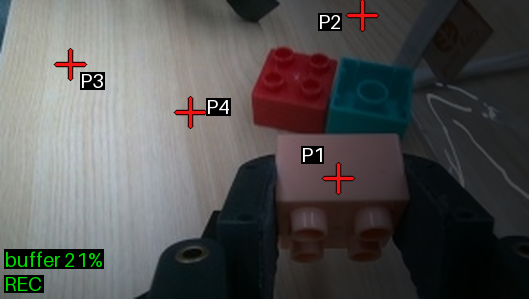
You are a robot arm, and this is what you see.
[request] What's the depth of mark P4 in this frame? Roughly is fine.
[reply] roughly 184 millimetres
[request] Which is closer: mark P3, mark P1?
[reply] mark P1
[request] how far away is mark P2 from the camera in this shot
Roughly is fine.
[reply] roughly 227 millimetres
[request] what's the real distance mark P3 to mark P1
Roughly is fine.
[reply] roughly 173 millimetres
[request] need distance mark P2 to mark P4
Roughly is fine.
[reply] roughly 118 millimetres
